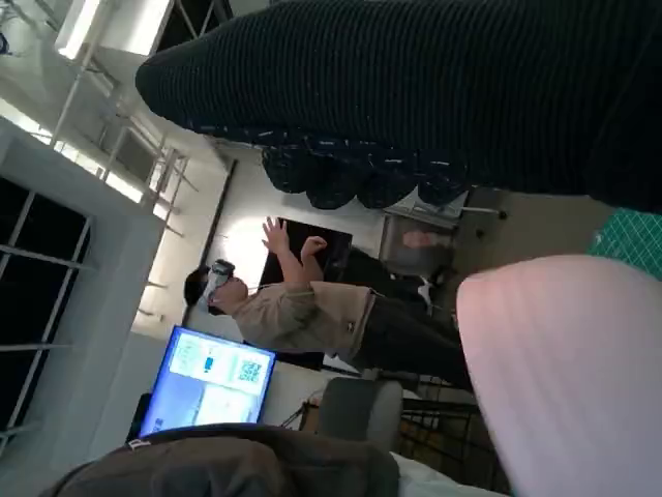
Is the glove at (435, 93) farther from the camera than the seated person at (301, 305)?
no
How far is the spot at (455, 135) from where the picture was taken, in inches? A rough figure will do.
3 in
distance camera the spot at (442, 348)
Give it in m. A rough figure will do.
1.51 m
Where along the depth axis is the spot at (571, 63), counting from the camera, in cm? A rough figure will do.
6 cm
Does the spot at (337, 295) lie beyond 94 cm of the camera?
yes
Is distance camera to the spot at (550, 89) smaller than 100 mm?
yes
